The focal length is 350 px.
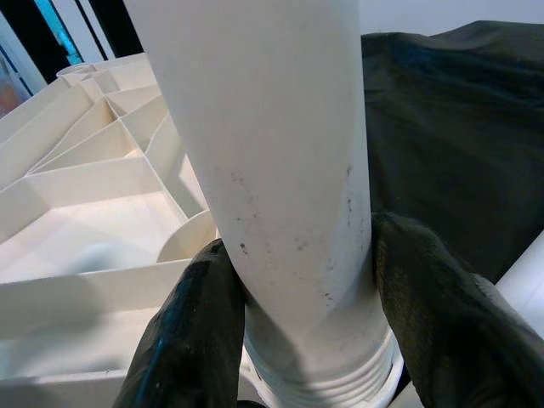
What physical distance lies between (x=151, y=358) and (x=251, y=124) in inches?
1.72

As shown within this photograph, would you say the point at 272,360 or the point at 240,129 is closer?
the point at 240,129

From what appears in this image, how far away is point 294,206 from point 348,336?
41mm

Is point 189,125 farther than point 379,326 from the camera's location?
No

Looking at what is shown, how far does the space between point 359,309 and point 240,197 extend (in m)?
0.042

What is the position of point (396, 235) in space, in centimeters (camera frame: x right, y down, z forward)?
(2.7, 0.8, 7.7)

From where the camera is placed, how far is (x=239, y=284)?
8.1 cm

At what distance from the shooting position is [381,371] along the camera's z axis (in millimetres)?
96

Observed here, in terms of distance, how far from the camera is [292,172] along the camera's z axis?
62 millimetres

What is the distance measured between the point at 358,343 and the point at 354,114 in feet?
0.190

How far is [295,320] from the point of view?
0.080m

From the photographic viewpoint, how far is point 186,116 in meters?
0.063

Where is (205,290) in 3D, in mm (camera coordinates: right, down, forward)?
(-14, 18, 70)

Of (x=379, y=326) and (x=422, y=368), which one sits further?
(x=379, y=326)

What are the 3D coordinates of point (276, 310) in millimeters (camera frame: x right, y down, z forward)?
(1, 26, 80)

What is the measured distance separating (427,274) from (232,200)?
40mm

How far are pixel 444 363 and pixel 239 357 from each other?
0.138 ft

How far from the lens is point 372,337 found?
9.0cm

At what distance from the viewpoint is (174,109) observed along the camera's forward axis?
65 millimetres

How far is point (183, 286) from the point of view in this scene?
7.2cm

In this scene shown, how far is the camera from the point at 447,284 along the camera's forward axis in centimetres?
6.2
